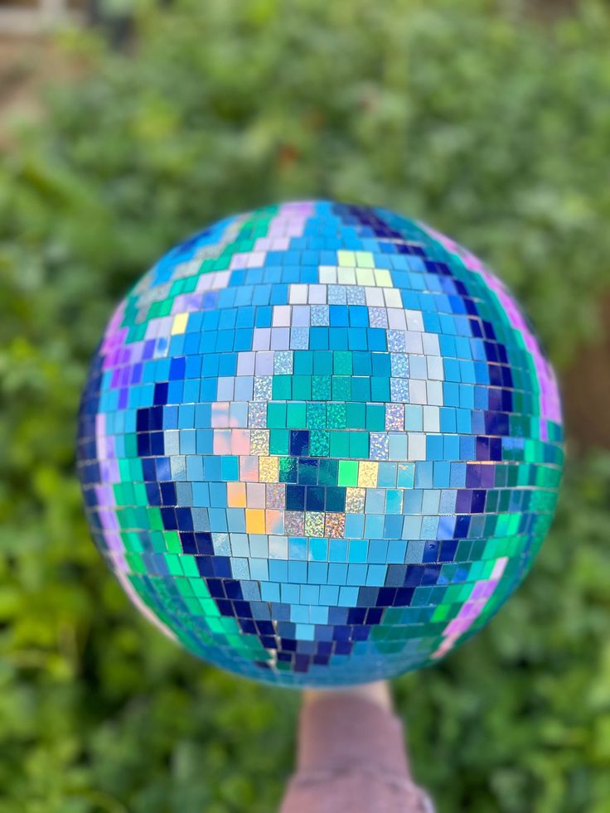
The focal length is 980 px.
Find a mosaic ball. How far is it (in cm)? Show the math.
Position in the image: (320, 443)
Edges: (214, 225), (426, 662)
Span in pixels = sqrt((426 - 214)**2 + (662 - 225)**2) = 486 px
Actual span ~ 29.5 cm
Depth = focal length * actual span / span in pixels = 980 * 29.5 / 486 = 59.5 cm
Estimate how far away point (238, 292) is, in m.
0.602
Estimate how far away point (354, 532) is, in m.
0.570
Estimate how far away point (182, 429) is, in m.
0.586
